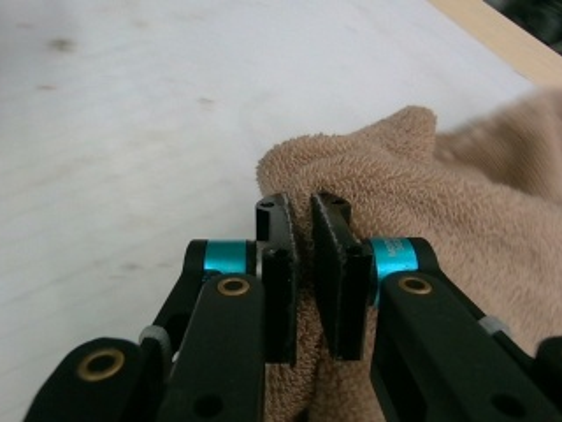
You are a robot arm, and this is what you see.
Operator: Work out whether pixel column 355, row 166 or the crumpled towel at column 494, row 229 is the more distant one. Reply in plain English.
Robot: Farther: the crumpled towel at column 494, row 229
Operator: camera to pixel column 350, row 196 distance pls
Reply in plain English.
Robot: Estimated at 14.4 cm.
Operator: How far off is pixel column 525, row 203 from whoever took this picture? Reply in plain English.
Robot: I'd estimate 18.0 cm.
Operator: depth check: pixel column 288, row 276 vs pixel column 97, row 34, which is farther
Reply in plain English.
Robot: pixel column 97, row 34
Operator: How much greater is the camera distance to pixel column 250, row 44 than to pixel column 306, row 123? Reply in plain English.
Robot: 5.3 cm.
Operator: Estimate the true distance between pixel column 97, row 34 and the crumpled towel at column 494, row 229. Reply in plain English.
Robot: ~37.9 cm
